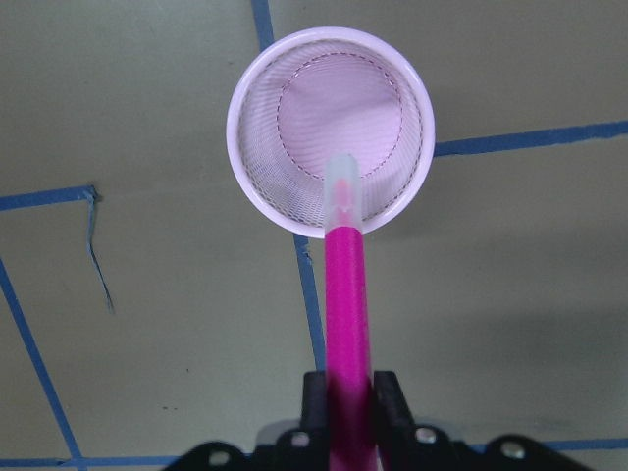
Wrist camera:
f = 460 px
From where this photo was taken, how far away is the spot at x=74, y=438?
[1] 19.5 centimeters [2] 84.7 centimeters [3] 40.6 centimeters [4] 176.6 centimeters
[3] 40.6 centimeters
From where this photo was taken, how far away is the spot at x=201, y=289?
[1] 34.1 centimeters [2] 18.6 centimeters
[1] 34.1 centimeters
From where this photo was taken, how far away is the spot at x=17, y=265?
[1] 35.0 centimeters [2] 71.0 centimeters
[1] 35.0 centimeters
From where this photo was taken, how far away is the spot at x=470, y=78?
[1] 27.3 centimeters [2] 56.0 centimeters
[1] 27.3 centimeters
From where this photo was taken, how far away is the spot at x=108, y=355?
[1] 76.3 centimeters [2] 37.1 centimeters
[2] 37.1 centimeters
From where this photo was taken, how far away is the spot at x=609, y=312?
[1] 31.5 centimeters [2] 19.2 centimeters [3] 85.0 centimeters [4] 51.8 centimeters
[1] 31.5 centimeters
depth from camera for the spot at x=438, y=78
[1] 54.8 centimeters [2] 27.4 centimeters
[2] 27.4 centimeters
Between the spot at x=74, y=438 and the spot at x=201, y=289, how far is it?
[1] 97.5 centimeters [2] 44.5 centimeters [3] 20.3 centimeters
[3] 20.3 centimeters
